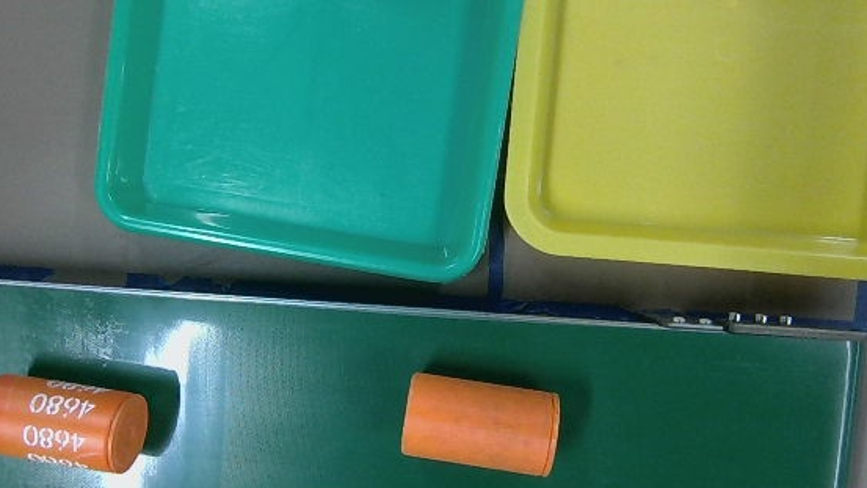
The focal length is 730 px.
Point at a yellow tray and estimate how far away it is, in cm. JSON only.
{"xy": [718, 85], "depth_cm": 45.6}
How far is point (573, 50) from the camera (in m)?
0.459
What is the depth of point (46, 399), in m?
0.410
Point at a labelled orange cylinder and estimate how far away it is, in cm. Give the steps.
Pixel: (467, 422)
Endpoints: (407, 412), (557, 436)
Apparent size = √((557 - 407)² + (436 - 412)²) = 152 px
Real size ≈ 8.2 cm
Distance = focal length × real size / apparent size = 730 × 8.2 / 152 = 39.4 cm
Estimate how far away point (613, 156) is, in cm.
46.4
